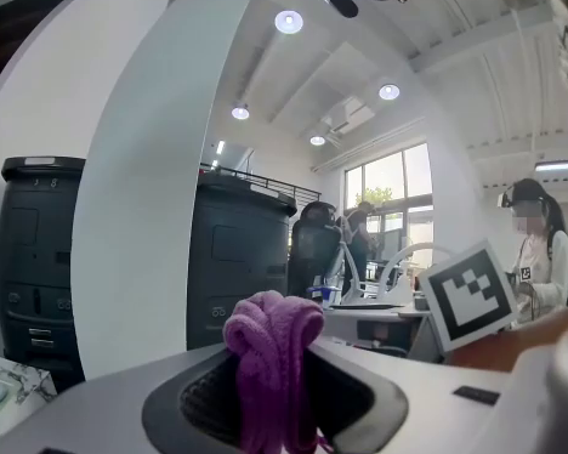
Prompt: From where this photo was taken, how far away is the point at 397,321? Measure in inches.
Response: 5.2

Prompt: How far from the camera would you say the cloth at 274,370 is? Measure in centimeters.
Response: 7.2

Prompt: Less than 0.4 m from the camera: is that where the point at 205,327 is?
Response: no

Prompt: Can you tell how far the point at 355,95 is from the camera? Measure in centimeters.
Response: 455.1

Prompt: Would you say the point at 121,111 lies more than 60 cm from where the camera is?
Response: no

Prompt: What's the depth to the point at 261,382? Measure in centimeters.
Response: 7.0

